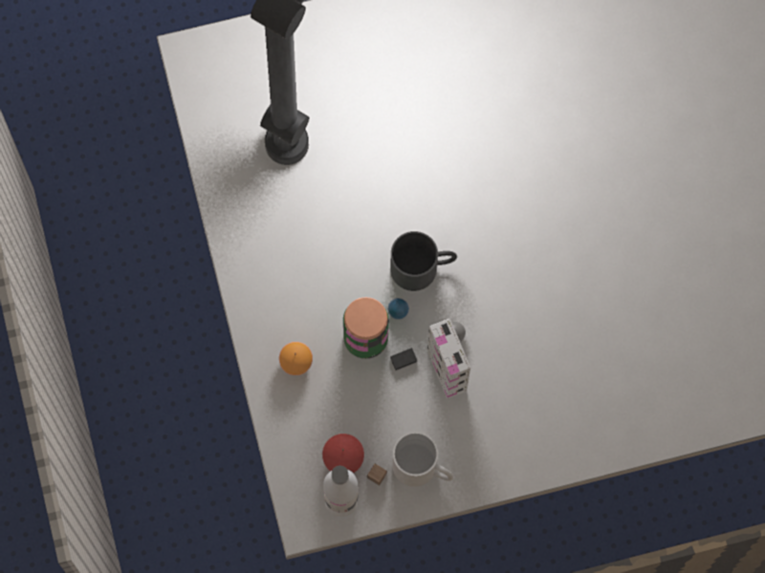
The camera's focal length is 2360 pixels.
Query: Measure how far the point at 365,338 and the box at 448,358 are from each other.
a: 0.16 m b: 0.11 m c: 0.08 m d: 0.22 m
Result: a
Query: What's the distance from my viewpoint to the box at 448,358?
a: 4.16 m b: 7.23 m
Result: a
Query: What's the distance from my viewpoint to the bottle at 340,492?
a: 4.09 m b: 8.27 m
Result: a
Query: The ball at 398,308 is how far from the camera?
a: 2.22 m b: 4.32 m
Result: b
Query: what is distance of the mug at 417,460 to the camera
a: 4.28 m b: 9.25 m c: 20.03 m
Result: a
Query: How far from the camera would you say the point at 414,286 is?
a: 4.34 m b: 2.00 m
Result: a
